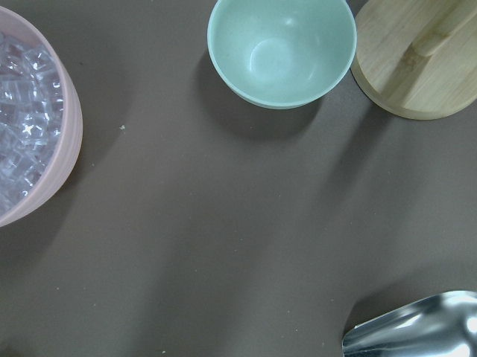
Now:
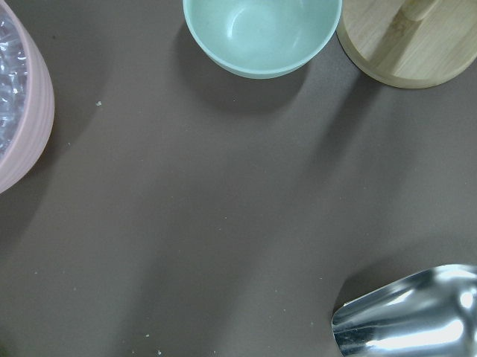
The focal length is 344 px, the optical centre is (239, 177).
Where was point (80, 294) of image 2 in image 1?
[99, 310]
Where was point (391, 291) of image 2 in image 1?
[400, 314]
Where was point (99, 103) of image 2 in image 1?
[122, 127]
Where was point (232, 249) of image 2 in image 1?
[246, 270]
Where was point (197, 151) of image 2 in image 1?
[215, 175]
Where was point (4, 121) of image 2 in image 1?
[36, 145]
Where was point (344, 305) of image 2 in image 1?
[355, 327]
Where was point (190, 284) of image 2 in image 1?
[206, 303]
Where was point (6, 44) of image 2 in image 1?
[42, 74]
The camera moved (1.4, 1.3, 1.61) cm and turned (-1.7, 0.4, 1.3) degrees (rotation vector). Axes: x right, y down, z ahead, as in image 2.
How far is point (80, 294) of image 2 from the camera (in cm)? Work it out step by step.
Match in image 1: (99, 310)
Lens distortion: small
With the camera's turn undone = (99, 310) rotated by (1.7, -0.4, -1.3) degrees = (101, 302)
Parallax in x = 101 - 80 = 21 px
Pixels from centre = 101 - 239 = -138 px
Depth = (focal length * move right - pixels from centre * move ahead) / parallax = (344 * 1.4 - (-138) * 1.61) / 21 = (481.6 - (-222.18)) / 21 = 703.78 / 21 = 33.5 cm
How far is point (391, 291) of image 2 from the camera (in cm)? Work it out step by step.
Match in image 1: (400, 314)
Lens distortion: small
With the camera's turn undone = (400, 314) rotated by (1.7, -0.4, -1.3) degrees = (398, 298)
Parallax in x = 398 - 391 = 7 px, too small to triangulate
Depth by eye ≈ 30.7 cm
